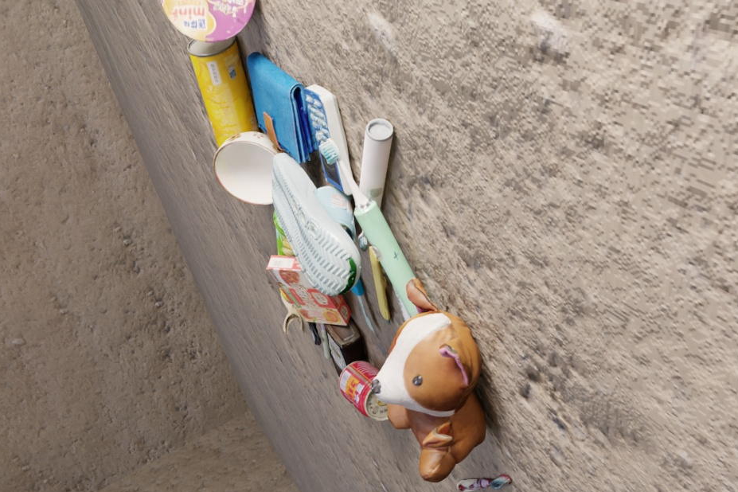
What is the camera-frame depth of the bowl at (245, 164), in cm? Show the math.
Opposite edges: (252, 131), (252, 204)
True size across the view ≈ 10.6 cm
Size in pixels = 204 - 131 = 73 px
Focal length ≈ 730 px
Distance = focal length * true size / size in pixels = 730 * 10.6 / 73 = 106.0 cm
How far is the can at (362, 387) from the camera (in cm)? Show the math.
Opposite edges: (362, 360), (376, 420)
True size across the view ≈ 9.2 cm
Size in pixels = sqrt((376 - 362)^2 + (420 - 360)^2) = 62 px
Distance = focal length * true size / size in pixels = 730 * 9.2 / 62 = 108.3 cm
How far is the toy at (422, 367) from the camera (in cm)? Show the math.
Opposite edges: (415, 278), (439, 481)
True size across the view ≈ 21.4 cm
Size in pixels = sqrt((439 - 415)^2 + (481 - 278)^2) = 204 px
Distance = focal length * true size / size in pixels = 730 * 21.4 / 204 = 76.6 cm
